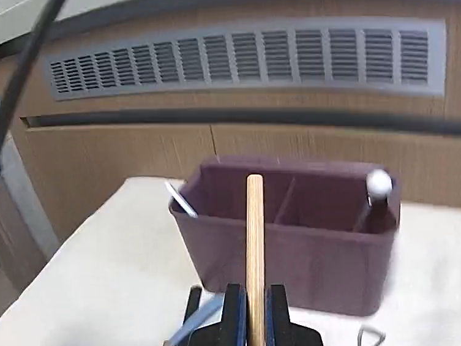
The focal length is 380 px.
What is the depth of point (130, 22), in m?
0.435
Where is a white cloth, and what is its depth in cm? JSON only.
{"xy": [73, 272], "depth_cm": 41.7}
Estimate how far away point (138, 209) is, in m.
0.510
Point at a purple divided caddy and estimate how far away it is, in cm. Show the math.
Position in the image: (287, 266)
Endpoints: (170, 212), (393, 244)
Apparent size = sqrt((393 - 170)^2 + (244 - 212)^2) = 225 px
Real size: about 17.8 cm
Depth = focal length * real size / apparent size = 380 * 17.8 / 225 = 30.1 cm
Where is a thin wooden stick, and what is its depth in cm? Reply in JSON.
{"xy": [254, 236], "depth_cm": 13.7}
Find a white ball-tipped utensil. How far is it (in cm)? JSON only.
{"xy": [379, 184], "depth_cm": 29.4}
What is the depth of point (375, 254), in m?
0.264
